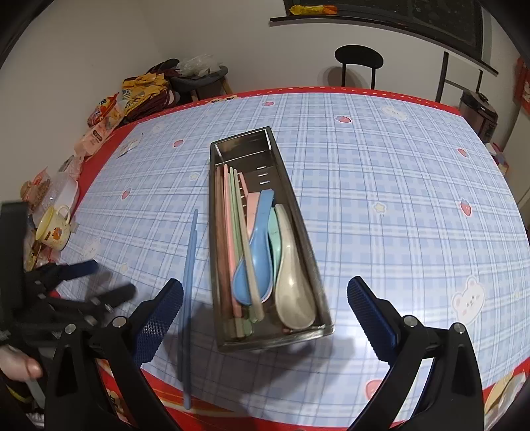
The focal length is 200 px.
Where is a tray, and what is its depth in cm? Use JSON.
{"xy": [252, 153], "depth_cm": 32.4}
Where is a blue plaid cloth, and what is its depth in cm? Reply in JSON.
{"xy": [409, 213], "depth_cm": 21.3}
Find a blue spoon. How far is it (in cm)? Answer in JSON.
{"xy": [262, 261], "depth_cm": 19.9}
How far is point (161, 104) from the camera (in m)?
0.725
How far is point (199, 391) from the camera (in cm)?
15.3
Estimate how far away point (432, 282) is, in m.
0.162
